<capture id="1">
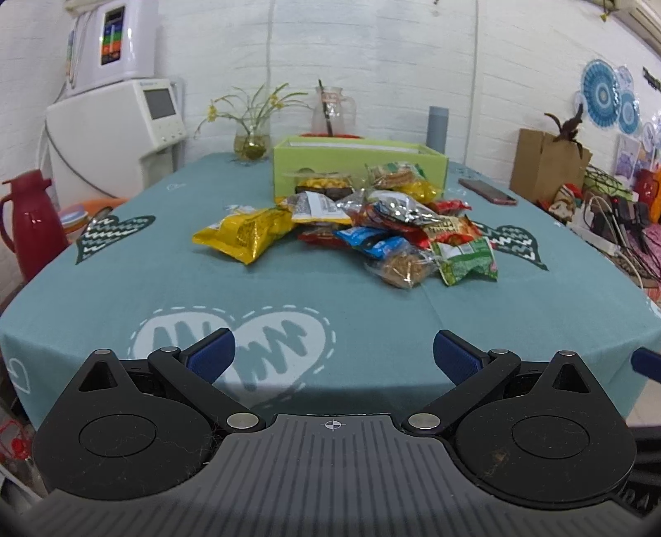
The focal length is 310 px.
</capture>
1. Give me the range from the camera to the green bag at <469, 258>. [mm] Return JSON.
{"answer_mm": 309}
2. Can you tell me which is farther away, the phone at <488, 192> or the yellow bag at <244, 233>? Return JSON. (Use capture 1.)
{"answer": "phone"}
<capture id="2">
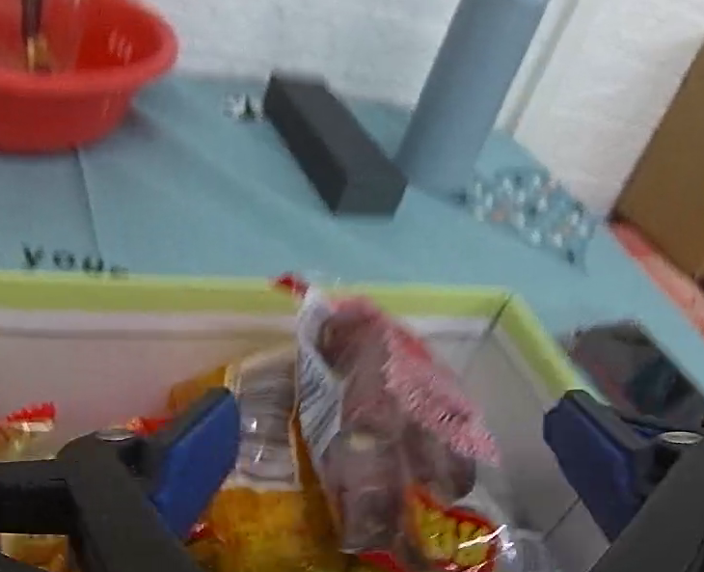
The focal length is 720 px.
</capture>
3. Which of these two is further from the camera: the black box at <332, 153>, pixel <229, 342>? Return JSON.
{"answer": "black box at <332, 153>"}
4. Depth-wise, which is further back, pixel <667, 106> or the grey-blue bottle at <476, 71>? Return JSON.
{"answer": "pixel <667, 106>"}
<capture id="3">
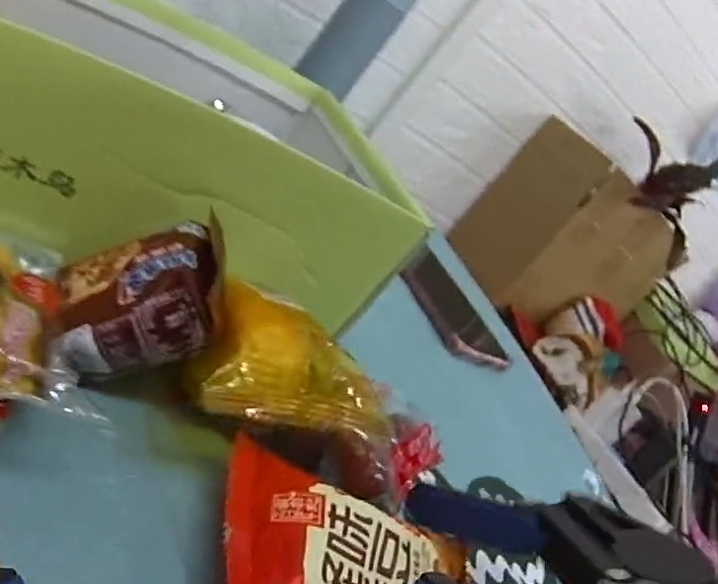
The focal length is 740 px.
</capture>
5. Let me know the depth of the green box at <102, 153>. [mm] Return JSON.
{"answer_mm": 269}
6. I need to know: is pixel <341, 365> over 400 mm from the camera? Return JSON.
{"answer": false}
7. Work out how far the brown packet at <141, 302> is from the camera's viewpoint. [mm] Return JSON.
{"answer_mm": 239}
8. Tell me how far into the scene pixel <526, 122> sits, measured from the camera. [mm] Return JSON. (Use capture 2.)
{"answer_mm": 724}
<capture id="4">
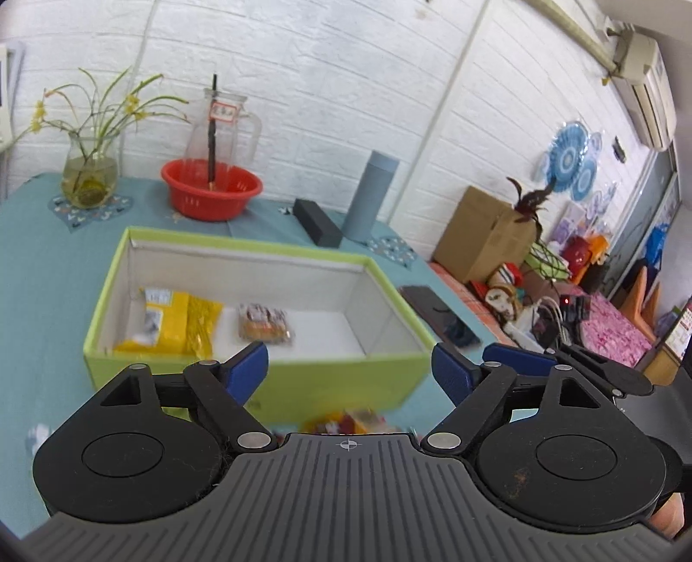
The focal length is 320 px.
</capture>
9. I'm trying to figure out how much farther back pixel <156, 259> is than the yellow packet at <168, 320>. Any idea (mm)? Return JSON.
{"answer_mm": 42}
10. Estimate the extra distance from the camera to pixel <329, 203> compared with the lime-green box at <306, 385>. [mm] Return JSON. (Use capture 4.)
{"answer_mm": 528}
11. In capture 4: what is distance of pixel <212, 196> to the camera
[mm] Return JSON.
{"answer_mm": 453}
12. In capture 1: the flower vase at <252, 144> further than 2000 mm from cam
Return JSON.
{"answer": false}
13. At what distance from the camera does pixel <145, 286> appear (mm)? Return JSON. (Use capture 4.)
{"answer_mm": 292}
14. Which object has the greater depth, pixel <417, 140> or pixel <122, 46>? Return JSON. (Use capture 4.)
{"answer": "pixel <417, 140>"}
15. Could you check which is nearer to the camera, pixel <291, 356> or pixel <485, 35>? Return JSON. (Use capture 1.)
{"answer": "pixel <291, 356>"}
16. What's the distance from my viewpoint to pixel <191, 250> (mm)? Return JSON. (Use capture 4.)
{"answer_mm": 297}
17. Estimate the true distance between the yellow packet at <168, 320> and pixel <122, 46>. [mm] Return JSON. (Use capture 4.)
{"answer_mm": 540}
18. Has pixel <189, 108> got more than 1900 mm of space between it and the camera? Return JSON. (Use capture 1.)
{"answer": false}
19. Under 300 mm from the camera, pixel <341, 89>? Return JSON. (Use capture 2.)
{"answer": false}
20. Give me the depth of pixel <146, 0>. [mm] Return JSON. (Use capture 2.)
{"answer_mm": 506}
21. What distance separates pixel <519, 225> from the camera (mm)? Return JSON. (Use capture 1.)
{"answer_mm": 480}
